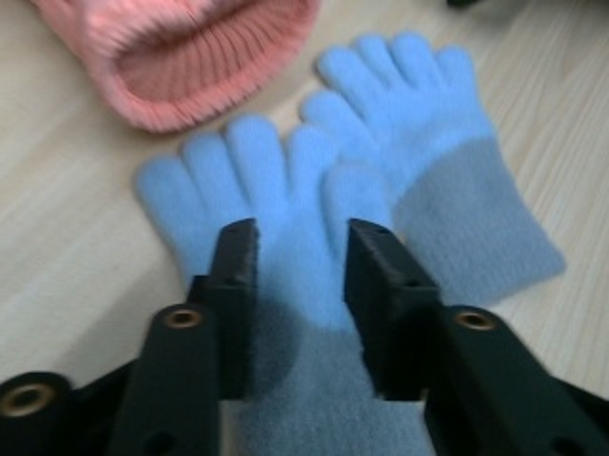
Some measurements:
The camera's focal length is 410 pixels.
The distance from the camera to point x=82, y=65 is 15.6 centimeters.
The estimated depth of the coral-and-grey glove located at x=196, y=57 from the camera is 14.2 centimeters.
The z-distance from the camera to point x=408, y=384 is 7.9 centimeters.
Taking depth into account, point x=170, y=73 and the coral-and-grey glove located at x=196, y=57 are 1.2 centimeters apart.
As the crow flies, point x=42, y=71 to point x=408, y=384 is 16.7 centimeters.
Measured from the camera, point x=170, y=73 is 13.6 centimeters away.
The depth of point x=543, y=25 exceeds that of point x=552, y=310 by 7.9 centimeters.
